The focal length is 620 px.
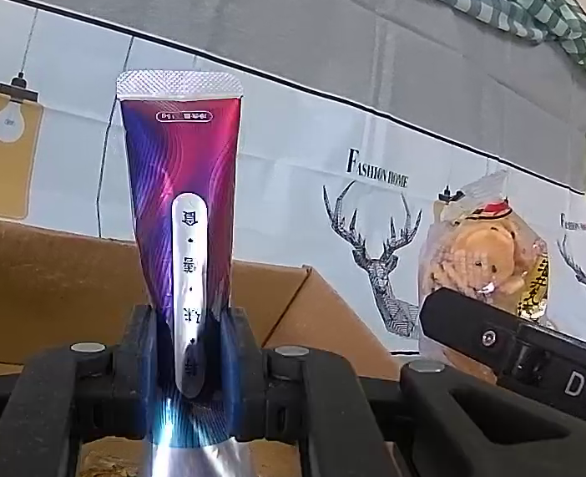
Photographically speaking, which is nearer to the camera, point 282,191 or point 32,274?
point 32,274

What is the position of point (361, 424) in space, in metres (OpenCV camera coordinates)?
(0.010, 0.026, 0.083)

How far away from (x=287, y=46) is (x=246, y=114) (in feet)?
0.303

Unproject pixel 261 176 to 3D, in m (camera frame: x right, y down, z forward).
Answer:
(-0.034, -0.066, 0.669)

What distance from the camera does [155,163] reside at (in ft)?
0.531

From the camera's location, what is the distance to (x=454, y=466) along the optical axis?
79 mm

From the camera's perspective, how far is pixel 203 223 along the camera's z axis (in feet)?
0.497

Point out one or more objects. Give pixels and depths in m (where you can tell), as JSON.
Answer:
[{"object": "open cardboard box", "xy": [9, 274], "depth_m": 0.312}, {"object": "biscuit bag", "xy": [485, 257]}, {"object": "slim purple sachet", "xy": [182, 199], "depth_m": 0.154}]

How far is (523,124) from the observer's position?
1010 mm

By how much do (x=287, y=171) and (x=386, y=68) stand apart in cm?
20.3

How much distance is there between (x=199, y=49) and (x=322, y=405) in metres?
0.559

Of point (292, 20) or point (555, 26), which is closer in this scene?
point (292, 20)

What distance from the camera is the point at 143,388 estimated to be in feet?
0.325

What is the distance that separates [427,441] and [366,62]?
2.299ft

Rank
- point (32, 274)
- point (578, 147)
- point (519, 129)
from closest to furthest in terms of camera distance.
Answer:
point (32, 274)
point (519, 129)
point (578, 147)

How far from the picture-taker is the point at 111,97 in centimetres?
55.6

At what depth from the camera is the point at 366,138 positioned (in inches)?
29.90

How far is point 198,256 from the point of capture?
5.73 inches
